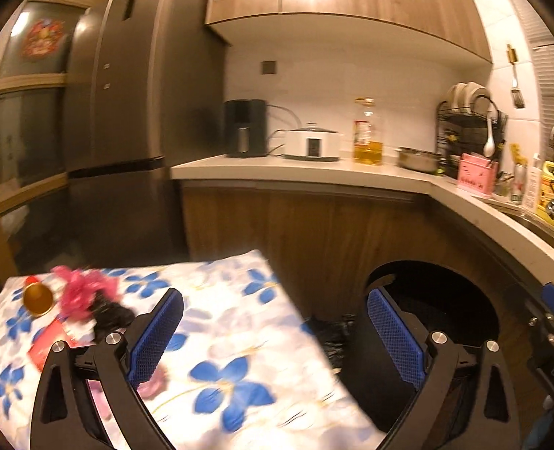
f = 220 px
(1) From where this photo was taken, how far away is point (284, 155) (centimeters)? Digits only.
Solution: 103.6
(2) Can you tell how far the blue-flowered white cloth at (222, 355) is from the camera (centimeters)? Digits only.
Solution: 24.9
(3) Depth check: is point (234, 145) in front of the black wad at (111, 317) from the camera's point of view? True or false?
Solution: False
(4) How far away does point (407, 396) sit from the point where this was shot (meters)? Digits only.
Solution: 0.170
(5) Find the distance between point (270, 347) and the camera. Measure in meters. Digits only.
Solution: 0.269
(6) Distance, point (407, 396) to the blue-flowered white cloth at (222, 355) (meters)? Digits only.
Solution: 0.237
